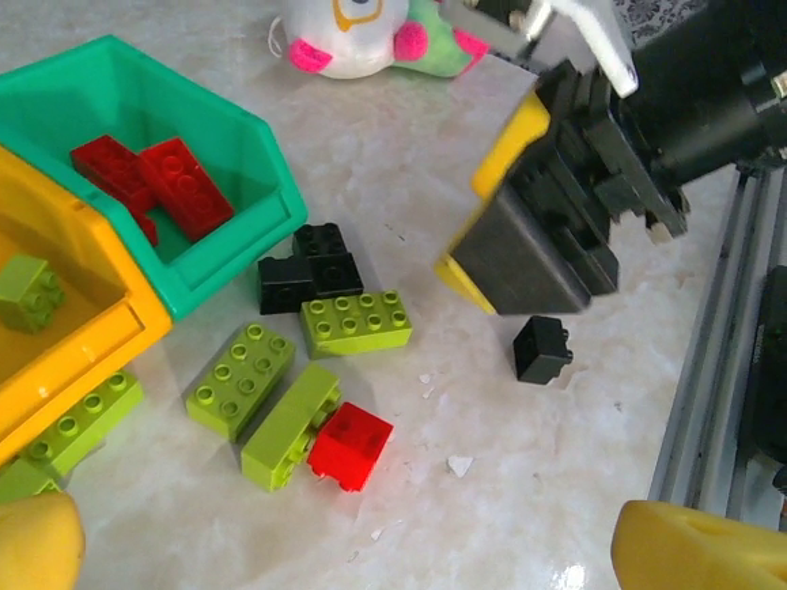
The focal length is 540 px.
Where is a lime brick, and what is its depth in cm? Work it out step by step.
Position in the image: (238, 381)
Edges: (205, 426), (275, 333)
Apparent size = √((275 - 205)² + (426 - 333)²) = 116 px
Actual size ≈ 6.5 cm
Depth = focal length · actual size / apparent size = 540 · 6.5 / 116 = 30.3 cm
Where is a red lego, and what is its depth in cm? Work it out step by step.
Position in the image: (350, 442)
Edges: (319, 432), (375, 460)
Apparent size = √((375 - 319)² + (460 - 432)²) = 63 px
Actual size ≈ 3.1 cm
Depth = focal length · actual size / apparent size = 540 · 3.1 / 63 = 26.6 cm
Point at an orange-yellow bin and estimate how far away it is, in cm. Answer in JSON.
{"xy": [3, 407], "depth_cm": 23.9}
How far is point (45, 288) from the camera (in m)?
0.302
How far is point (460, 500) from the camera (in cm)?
29.1
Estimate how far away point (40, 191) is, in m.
0.272
